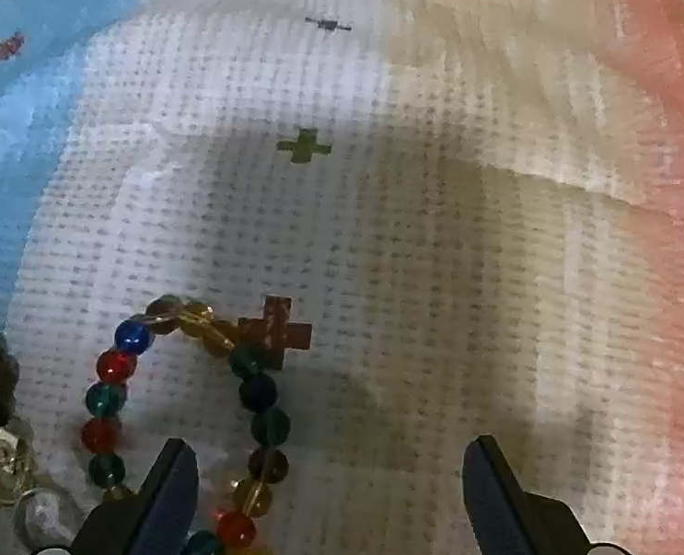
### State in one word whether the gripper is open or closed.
Open

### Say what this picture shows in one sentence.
A loop of multicoloured beads lies on a textured, colour-banded cloth between two dark gripper fingers.

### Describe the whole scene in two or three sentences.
A cloth with blue, white, beige and orange areas and small printed crosses fills the view. A string of shiny beads in red, green, blue and amber lies at the lower left, with some metallic items at the left edge. Two dark gripper fingers reach in from the bottom, with a shadow falling across the cloth.

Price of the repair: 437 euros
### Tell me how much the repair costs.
The repair costs 437 euros.

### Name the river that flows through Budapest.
The Danube

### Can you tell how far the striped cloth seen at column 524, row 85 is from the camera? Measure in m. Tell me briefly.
Looks like 0.178 m.

